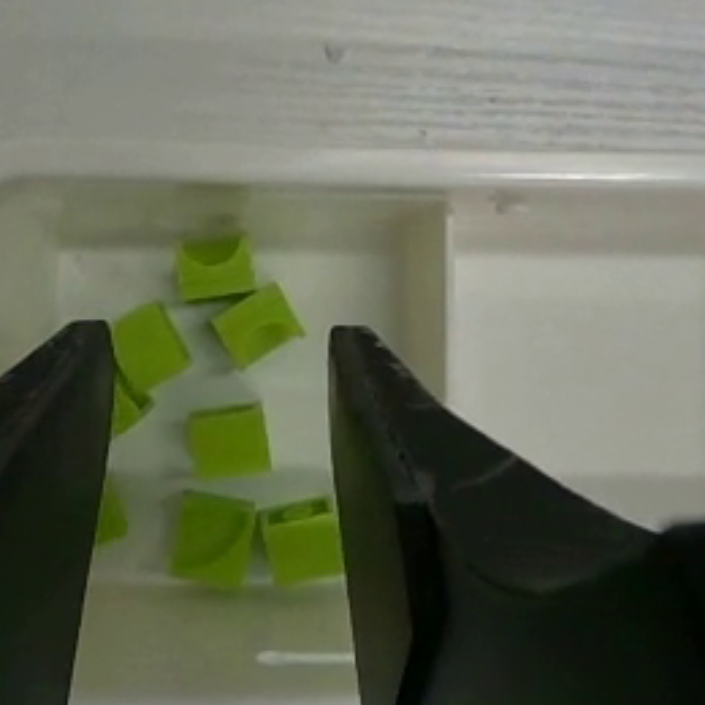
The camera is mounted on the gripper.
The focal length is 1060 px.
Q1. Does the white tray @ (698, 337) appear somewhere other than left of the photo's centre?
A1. yes

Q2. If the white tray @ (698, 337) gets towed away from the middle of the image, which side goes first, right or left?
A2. right

